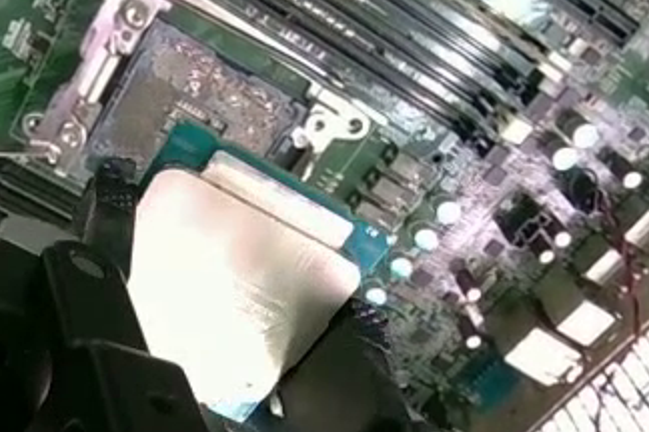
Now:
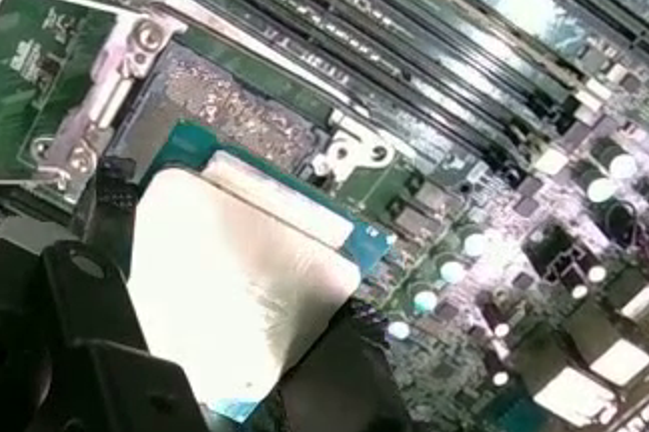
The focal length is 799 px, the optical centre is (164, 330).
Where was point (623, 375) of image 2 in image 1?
[589, 335]
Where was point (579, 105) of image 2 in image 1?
[543, 77]
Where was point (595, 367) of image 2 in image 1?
[562, 328]
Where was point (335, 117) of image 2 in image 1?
[313, 90]
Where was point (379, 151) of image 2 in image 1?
[355, 123]
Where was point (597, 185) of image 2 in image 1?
[562, 154]
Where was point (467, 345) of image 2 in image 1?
[442, 310]
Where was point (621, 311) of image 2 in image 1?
[586, 274]
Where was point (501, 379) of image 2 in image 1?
[474, 342]
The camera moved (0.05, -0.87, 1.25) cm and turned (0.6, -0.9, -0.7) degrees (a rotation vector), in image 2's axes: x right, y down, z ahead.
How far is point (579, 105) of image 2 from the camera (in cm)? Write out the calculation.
Match in image 1: (543, 77)
Lens distortion: small
Corrected for the turn = (543, 77) rotated by (-0.6, 0.9, 0.7) degrees = (560, 89)
Shift in x = 560 - 579 = -19 px
Pixels from centre = 560 - 164 = 396 px
Depth = (focal length * move right - pixels from centre * move ahead) / shift = (799 * 0.05 - 396 * 1.25) / (-19) = (39.95 - 495) / (-19) = -455.05 / (-19) = 23.9 cm
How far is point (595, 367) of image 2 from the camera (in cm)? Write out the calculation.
Match in image 1: (562, 328)
Lens distortion: small
Corrected for the turn = (562, 328) rotated by (-0.6, 0.9, 0.7) degrees = (578, 341)
Shift in y = 341 - 367 = -26 px
Pixels from centre = 341 - 330 = 11 px
Depth = (focal length * move down - pixels from centre * move ahead) / shift = (799 * (-0.87) - 11 * 1.25) / (-26) = (-695.13 - 13.75) / (-26) = -708.88 / (-26) = 27.3 cm
